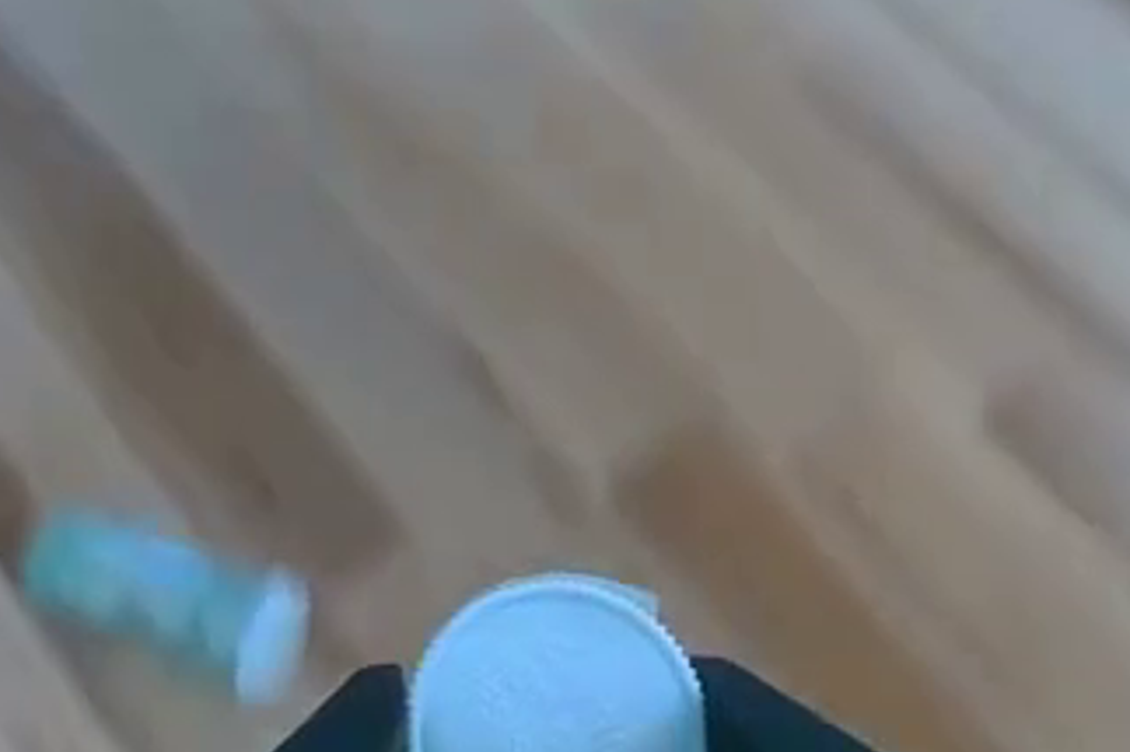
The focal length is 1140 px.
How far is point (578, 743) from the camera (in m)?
0.09
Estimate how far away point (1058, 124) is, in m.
0.34
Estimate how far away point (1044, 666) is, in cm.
27.6
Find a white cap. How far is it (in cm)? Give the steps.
Location: (551, 694)
Edges: (411, 732), (701, 732)
Size in pixels = 701 - 411 = 290 px
Physical size ≈ 2.4 cm
Depth = focal length * physical size / size in pixels = 1140 * 2.4 / 290 = 9.4 cm
